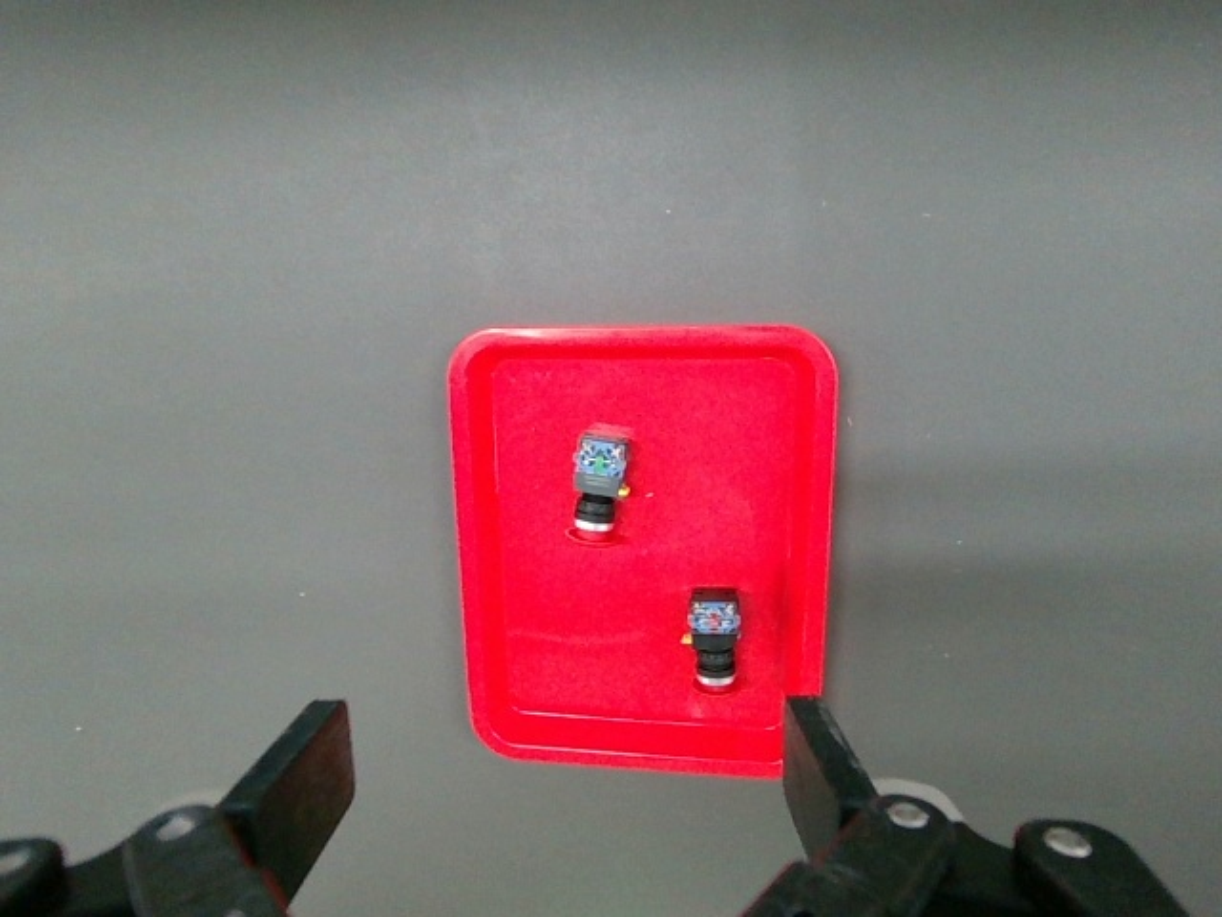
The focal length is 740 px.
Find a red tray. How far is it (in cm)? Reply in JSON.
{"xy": [579, 663], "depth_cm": 57.7}
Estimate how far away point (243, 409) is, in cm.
57.9
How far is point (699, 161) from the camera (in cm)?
49.3
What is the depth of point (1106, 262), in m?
0.468
